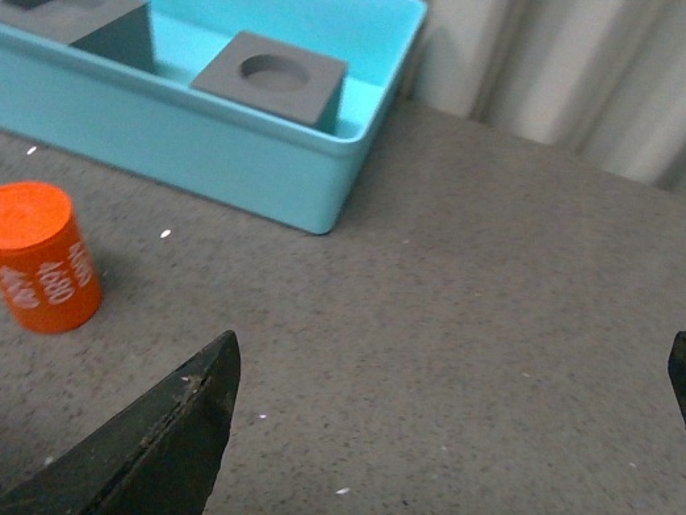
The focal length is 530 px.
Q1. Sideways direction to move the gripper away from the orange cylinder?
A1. right

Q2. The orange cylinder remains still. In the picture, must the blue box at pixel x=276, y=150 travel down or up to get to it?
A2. down

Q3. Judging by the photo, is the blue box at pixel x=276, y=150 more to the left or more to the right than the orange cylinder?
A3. right

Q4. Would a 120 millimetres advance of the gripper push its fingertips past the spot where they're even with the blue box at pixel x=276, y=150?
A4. no

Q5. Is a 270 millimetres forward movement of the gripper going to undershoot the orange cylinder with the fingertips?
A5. no

